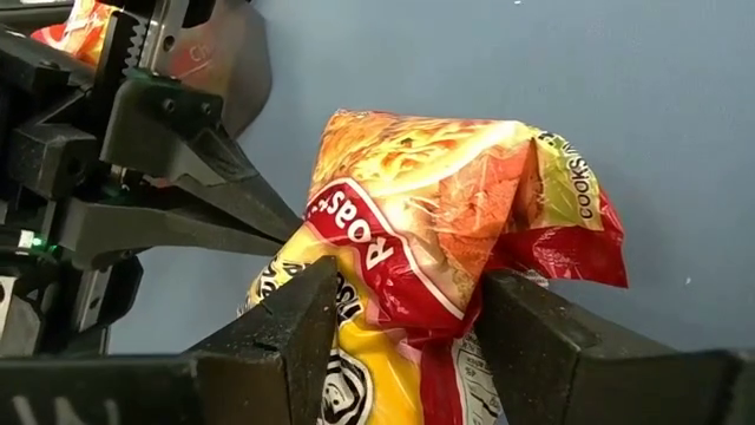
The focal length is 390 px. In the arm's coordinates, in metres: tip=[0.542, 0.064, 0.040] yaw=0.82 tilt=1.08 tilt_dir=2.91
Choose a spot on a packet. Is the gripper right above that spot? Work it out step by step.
Packet: at (452, 198)
Where the gripper would land: (411, 274)
Error right in the picture ≈ 0.024 m
Error up in the picture ≈ 0.009 m
Picture right, in the arm's axes = (cos(yaw), sin(yaw)) = (cos(0.82), sin(0.82)) = (0.682, 0.731)
Picture up, in the arm's axes = (-sin(yaw), cos(yaw)) = (-0.731, 0.682)
Move = error right × picture right + error up × picture up = 0.024 × (0.682, 0.731) + 0.009 × (-0.731, 0.682) = (0.010, 0.024) m
Target = tip + move = (0.542, 0.064) + (0.010, 0.024) = (0.552, 0.088) m
Distance to move = √(0.010² + 0.024²) = 0.026 m
Lined up (within 0.02 m)? 0.026 ≥ 0.02, so no
